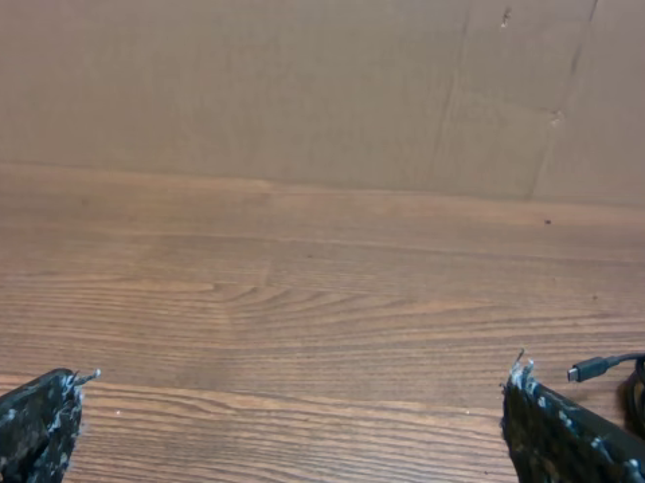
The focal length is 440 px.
Give me the range from the camera to the spot at <466, 376>. No need to be exact. Reply in plain English.
The camera is separated from the spot at <466, 376> by 13 inches.
Compute the depth of the spot at <430, 319> in camera coordinates. No need to be exact. Reply in plain English.
The distance between the camera and the spot at <430, 319> comes out to 15 inches.
what is distance between the spot at <223, 252> and the spot at <536, 444>
No need to be exact. Reply in plain English.
The distance of the spot at <223, 252> from the spot at <536, 444> is about 15 inches.
In the actual world, the spot at <239, 122> is how far from the spot at <466, 376>? No need to be exact. Reply in plain English.
Taking depth into account, the spot at <239, 122> and the spot at <466, 376> are 17 inches apart.
Guess how far the spot at <536, 444> is from the lens. No need to be exact. Reply in plain English.
The depth at the spot at <536, 444> is 3 inches.
